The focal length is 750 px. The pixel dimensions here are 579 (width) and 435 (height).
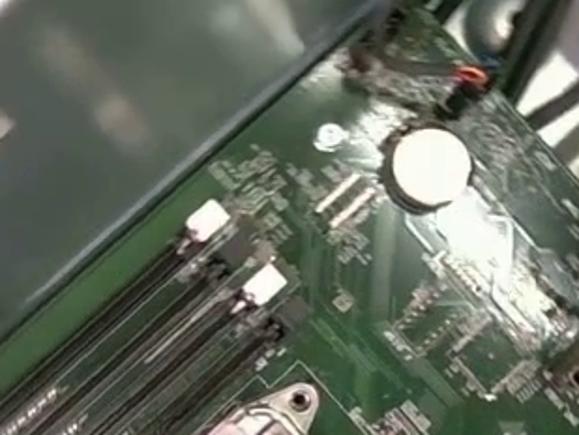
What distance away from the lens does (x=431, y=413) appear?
0.642ft

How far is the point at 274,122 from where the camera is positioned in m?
0.201

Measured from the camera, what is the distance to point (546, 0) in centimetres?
22.1

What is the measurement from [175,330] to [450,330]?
0.073 metres

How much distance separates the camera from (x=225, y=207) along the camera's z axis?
0.646 feet

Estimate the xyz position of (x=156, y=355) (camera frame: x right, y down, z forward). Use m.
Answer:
(-0.034, 0.035, 0.188)

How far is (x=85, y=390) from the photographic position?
0.186 m

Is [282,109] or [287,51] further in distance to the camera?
[282,109]

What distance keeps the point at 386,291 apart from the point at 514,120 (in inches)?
2.31

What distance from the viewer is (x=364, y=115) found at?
204mm

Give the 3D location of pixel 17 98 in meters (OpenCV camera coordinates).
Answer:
(-0.032, -0.014, 0.088)

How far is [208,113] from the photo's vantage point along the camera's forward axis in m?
0.170

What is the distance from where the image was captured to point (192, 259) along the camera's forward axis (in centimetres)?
19.0

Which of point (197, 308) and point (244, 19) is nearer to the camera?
point (244, 19)

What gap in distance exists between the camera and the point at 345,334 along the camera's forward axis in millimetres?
196

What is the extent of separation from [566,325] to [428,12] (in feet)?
0.305

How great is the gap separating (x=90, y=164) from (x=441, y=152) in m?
0.100

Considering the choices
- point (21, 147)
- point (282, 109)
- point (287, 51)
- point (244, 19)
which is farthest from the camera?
point (282, 109)

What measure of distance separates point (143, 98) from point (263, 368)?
9.1 cm

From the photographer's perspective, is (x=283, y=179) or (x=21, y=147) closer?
(x=21, y=147)

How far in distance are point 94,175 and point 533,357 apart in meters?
0.127

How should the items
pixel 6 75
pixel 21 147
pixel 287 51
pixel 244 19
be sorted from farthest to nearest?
pixel 287 51, pixel 244 19, pixel 21 147, pixel 6 75

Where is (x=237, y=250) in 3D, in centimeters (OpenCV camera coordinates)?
(-1.3, 0.9, 19.0)
